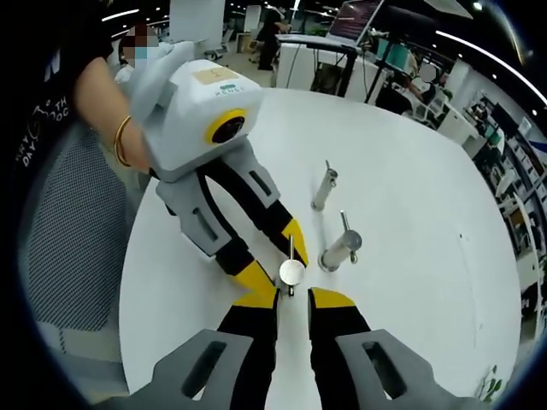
The distance between the lens and the point at (x=379, y=295) is 7.0 inches.
The distance between the lens and the point at (x=208, y=297) is 6.2 inches.
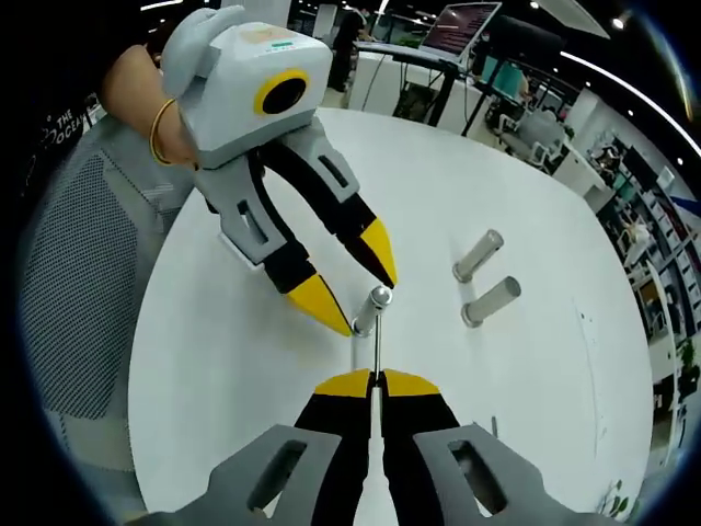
The distance between the lens and the point at (x=539, y=128) is 62.4 inches.
The distance between the lens and the point at (x=526, y=183) is 17.0 inches.
